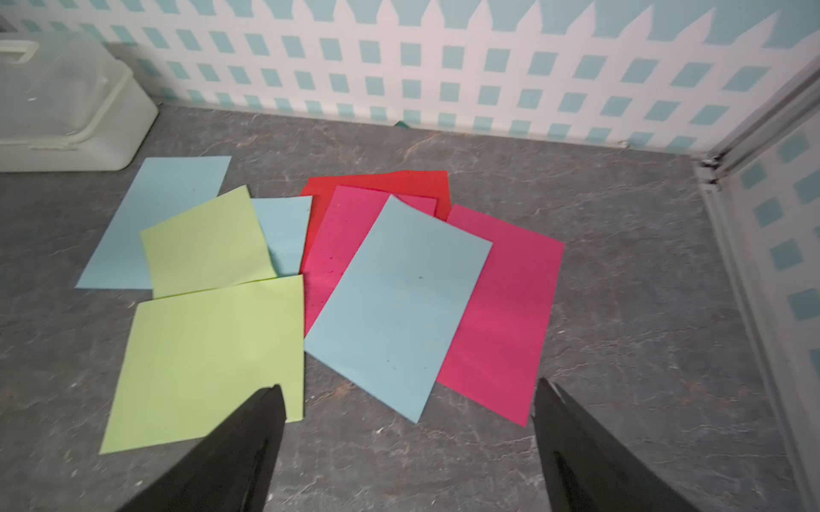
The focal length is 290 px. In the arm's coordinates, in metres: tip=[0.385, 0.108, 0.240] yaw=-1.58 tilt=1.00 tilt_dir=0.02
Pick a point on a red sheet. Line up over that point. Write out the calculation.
Red sheet: at (378, 183)
Going straight down, the gripper lands at: (413, 425)
Gap right in the image ~ -0.050 m
Gap up in the image ~ 0.292 m
Image right, in the arm's axes = (cos(yaw), sin(yaw)) = (cos(-1.58), sin(-1.58)) = (-0.009, -1.000)
Image up, in the arm's axes = (-sin(yaw), cos(yaw)) = (1.000, -0.009)
Move = gap right * image right + gap up * image up = -0.050 * (-0.009, -1.000) + 0.292 * (1.000, -0.009) = (0.292, 0.047) m
New position = tip + move = (0.385, 0.108) + (0.292, 0.047) = (0.677, 0.155) m
Distance to move = sqrt(0.292**2 + 0.047**2) = 0.296 m
Lined up before the move (within 0.02 m)? 0.296 >= 0.02, so no
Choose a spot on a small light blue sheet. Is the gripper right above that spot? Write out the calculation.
Small light blue sheet: at (283, 230)
Going straight down, the gripper lands at: (413, 425)
Gap right in the image ~ -0.178 m
Gap up in the image ~ 0.216 m
Image right, in the arm's axes = (cos(yaw), sin(yaw)) = (cos(-1.58), sin(-1.58)) = (-0.009, -1.000)
Image up, in the arm's axes = (-sin(yaw), cos(yaw)) = (1.000, -0.009)
Move = gap right * image right + gap up * image up = -0.178 * (-0.009, -1.000) + 0.216 * (1.000, -0.009) = (0.218, 0.176) m
New position = tip + move = (0.385, 0.108) + (0.218, 0.176) = (0.603, 0.284) m
Distance to move = sqrt(0.218**2 + 0.176**2) = 0.280 m
Lined up (within 0.02 m)? 0.280 >= 0.02, so no
